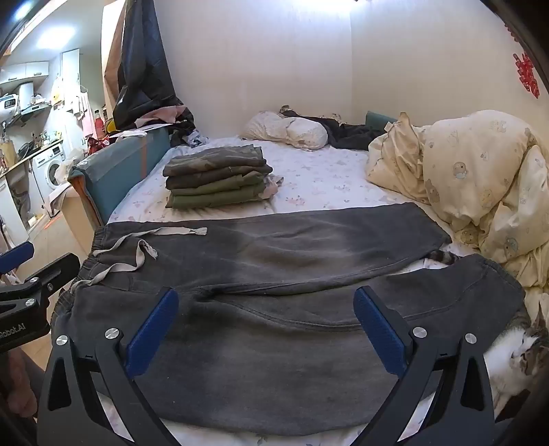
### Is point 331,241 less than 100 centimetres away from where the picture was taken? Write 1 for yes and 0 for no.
1

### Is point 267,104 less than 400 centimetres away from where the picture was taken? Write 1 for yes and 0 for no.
1

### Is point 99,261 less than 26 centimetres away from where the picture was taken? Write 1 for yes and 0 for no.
0

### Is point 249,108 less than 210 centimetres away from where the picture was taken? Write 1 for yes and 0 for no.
1

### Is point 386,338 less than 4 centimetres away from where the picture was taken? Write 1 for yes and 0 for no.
0

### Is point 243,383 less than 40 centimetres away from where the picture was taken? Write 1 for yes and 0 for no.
1

